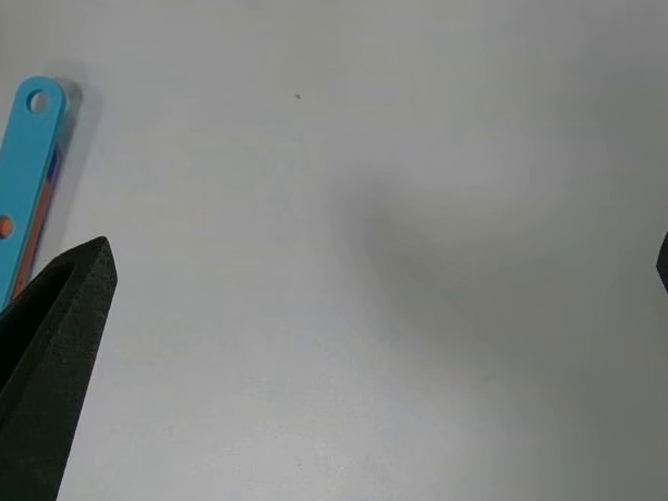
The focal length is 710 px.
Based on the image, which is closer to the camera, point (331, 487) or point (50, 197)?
point (331, 487)

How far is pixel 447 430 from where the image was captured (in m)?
0.248

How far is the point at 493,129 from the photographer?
0.849 feet

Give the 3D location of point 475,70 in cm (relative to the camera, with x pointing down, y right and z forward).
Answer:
(-6.6, 5.2, 26.2)

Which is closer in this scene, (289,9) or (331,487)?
(331,487)

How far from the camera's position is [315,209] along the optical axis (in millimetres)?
265

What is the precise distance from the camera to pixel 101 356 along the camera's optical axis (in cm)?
26.9

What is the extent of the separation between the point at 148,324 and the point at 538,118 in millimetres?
163

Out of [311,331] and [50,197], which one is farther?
[50,197]

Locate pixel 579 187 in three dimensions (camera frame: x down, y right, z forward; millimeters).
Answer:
(-22, 87, 252)

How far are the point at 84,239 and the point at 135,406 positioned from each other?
0.068 metres

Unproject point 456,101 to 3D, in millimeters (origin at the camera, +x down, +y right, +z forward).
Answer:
(-54, 44, 262)

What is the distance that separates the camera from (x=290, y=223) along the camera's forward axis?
0.265 meters

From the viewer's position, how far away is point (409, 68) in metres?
0.266

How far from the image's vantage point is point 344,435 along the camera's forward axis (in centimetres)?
25.3

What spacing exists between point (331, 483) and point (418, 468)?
32 millimetres

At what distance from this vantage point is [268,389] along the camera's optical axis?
259 millimetres

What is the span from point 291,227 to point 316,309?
32mm

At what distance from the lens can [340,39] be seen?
0.889ft

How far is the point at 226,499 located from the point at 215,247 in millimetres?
93

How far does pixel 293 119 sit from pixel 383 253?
0.061 metres
